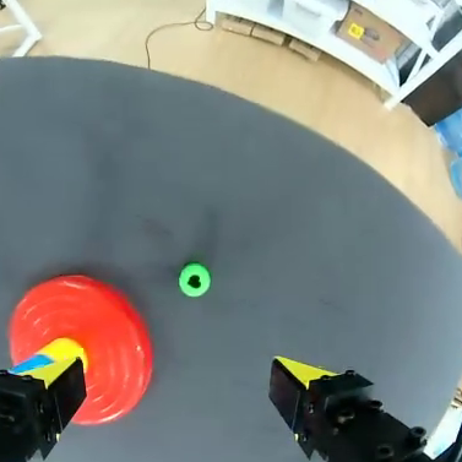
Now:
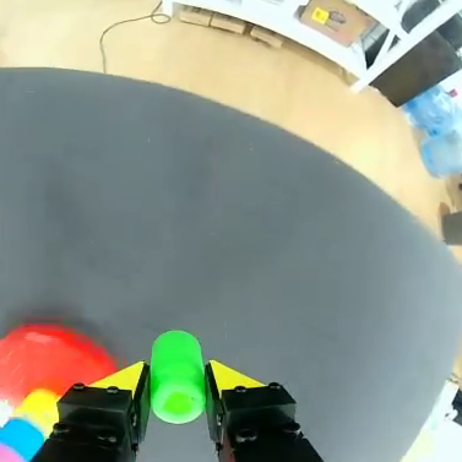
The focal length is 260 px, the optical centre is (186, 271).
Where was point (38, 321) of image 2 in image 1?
[75, 275]
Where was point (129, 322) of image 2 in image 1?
[158, 282]
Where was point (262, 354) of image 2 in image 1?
[276, 327]
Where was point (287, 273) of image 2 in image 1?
[303, 253]
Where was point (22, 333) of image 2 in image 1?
[57, 282]
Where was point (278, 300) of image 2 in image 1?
[294, 277]
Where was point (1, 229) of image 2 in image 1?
[52, 192]
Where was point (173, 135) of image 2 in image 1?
[211, 126]
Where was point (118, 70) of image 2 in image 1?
[162, 68]
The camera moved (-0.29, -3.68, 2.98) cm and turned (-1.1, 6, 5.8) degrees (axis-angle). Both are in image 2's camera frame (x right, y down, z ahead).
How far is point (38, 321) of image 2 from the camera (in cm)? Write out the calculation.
Match in image 1: (75, 275)
Lens distortion: too large to triangulate
Depth by eye ≈ 22.4 cm
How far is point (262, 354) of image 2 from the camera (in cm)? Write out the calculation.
Match in image 1: (276, 327)
Lens distortion: too large to triangulate
Depth by eye ≈ 23.9 cm
